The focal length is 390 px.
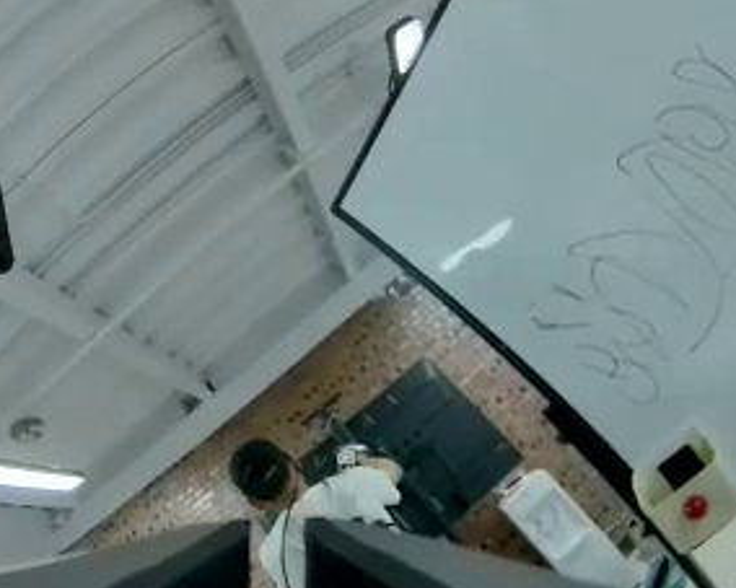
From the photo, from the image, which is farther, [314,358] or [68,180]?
[314,358]

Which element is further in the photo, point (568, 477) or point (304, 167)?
point (568, 477)

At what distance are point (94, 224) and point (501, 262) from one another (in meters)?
1.814

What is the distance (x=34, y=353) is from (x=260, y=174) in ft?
5.501

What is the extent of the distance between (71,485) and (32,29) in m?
2.540

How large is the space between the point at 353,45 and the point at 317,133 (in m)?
0.553

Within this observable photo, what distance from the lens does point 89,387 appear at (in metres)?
2.122

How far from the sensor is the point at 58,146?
1262mm

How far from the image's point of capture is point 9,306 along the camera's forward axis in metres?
1.422

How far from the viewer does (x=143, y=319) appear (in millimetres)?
2187

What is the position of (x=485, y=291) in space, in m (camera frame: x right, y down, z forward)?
(0.199, -0.005, 0.666)

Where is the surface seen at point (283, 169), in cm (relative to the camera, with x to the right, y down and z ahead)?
(-48.6, -75.5, 227.1)

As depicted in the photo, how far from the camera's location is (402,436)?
5.980 ft

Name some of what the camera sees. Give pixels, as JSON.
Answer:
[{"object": "box", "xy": [693, 488]}]

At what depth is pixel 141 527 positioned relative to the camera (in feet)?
7.694

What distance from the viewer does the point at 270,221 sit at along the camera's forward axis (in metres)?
2.470

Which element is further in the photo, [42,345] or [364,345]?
[364,345]

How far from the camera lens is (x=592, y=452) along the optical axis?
558mm
